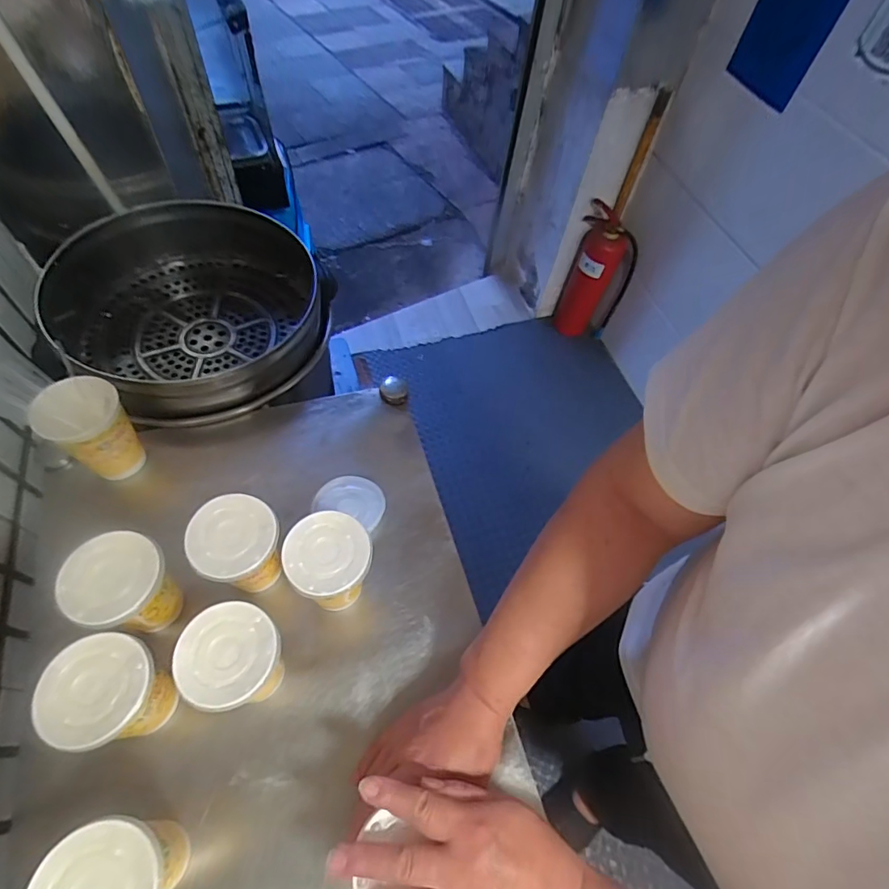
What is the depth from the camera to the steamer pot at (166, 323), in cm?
68.7
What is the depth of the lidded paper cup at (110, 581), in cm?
45.3
